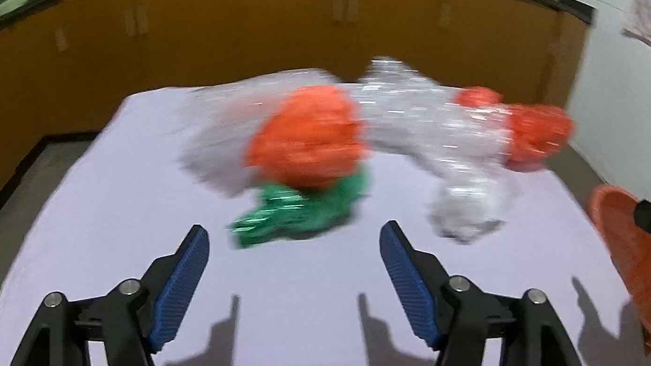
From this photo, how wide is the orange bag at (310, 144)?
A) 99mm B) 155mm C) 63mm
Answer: C
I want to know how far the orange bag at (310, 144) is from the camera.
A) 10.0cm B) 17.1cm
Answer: B
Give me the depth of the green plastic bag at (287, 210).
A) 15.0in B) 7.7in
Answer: B
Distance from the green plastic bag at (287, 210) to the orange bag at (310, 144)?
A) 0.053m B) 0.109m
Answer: A
